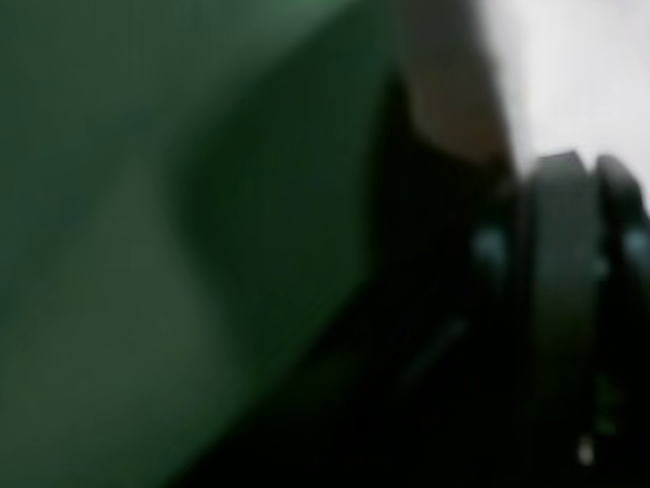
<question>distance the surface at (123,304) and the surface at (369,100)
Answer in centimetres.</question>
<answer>6.1</answer>
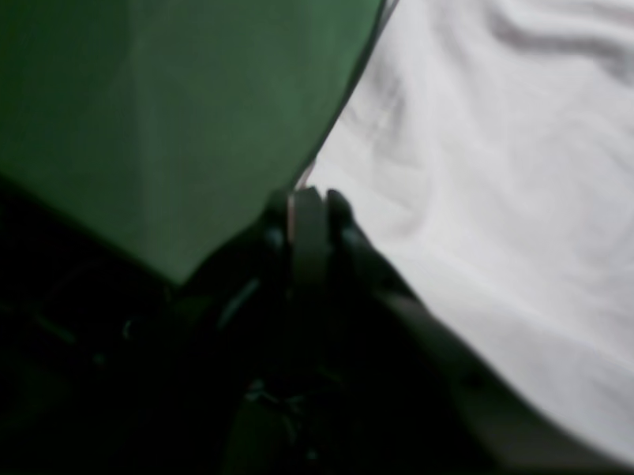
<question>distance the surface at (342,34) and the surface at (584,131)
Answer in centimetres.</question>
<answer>17.7</answer>
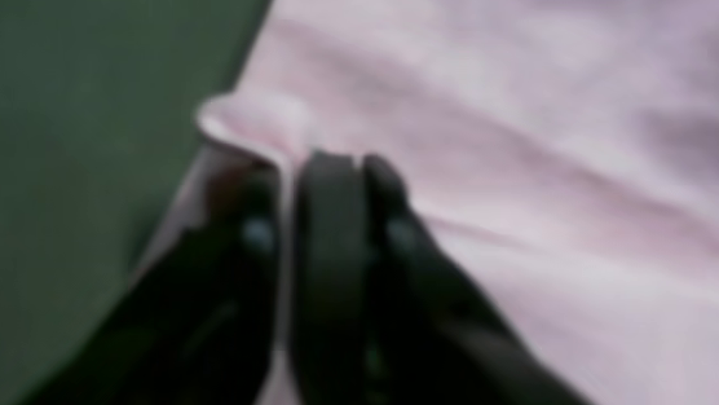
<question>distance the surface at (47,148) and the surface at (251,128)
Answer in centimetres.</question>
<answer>3.7</answer>
